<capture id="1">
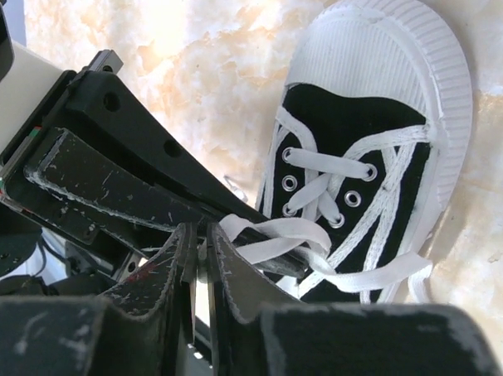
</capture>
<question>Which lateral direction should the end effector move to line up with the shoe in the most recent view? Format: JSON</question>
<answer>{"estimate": "right"}</answer>
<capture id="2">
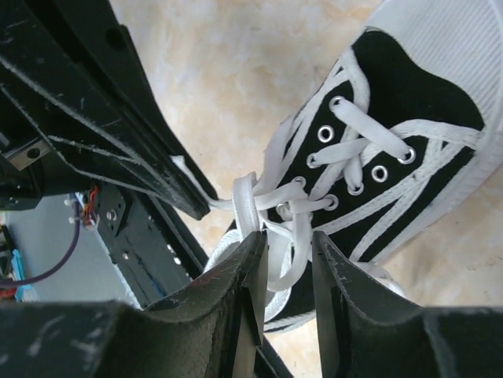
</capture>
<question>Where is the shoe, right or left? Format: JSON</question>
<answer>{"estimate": "right"}</answer>
